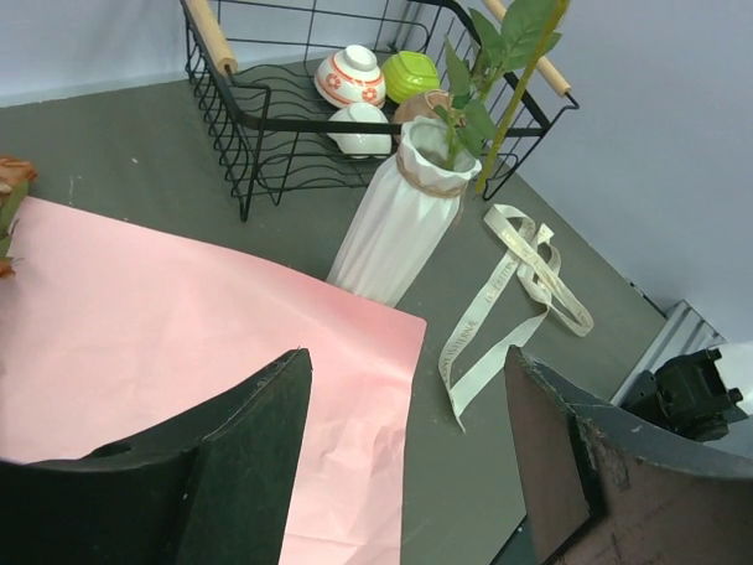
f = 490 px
Prompt: If we only count the gripper's forward direction, how far is the salmon-pink paper located at (x=130, y=322) from the fingertips (centimetres)?
Response: about 19.2 cm

Prompt: Looking at the image, how far left or right of the fingertips is the salmon-pink paper located at (x=130, y=322) (centimetres)?
Response: left by 26.2 cm

